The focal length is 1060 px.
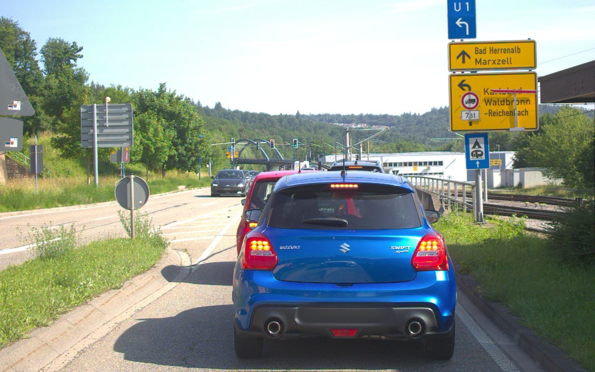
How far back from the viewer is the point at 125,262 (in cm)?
1428

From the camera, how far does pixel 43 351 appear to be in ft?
27.3

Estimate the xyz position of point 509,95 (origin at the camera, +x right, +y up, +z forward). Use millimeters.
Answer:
(4360, 1759, 21675)

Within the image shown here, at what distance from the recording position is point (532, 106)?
21.7 m

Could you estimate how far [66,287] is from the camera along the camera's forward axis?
37.9 feet

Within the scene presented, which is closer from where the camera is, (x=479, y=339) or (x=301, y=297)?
(x=301, y=297)

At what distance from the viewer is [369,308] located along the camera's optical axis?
784 centimetres

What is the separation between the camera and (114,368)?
26.8ft

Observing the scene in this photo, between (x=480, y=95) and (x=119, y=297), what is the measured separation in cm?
1211

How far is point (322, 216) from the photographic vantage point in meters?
7.98

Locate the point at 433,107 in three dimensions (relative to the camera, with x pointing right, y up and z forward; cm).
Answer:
(287, 156, 2215)

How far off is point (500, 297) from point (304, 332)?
4.09 m

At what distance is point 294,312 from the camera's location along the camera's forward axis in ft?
25.8

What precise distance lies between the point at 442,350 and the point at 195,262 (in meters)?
9.51

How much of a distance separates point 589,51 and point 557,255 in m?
7.63

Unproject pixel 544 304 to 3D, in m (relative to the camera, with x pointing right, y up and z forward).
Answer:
(2.36, -1.15, 10.08)

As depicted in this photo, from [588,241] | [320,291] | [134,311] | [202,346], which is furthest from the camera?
[588,241]

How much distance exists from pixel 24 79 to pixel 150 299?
3.11m

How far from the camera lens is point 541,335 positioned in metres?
8.98

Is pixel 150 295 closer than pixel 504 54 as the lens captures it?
Yes

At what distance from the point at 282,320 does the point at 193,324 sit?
2736 millimetres

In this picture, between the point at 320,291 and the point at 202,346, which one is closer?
the point at 320,291

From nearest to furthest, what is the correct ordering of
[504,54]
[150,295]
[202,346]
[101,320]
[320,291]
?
1. [320,291]
2. [202,346]
3. [101,320]
4. [150,295]
5. [504,54]
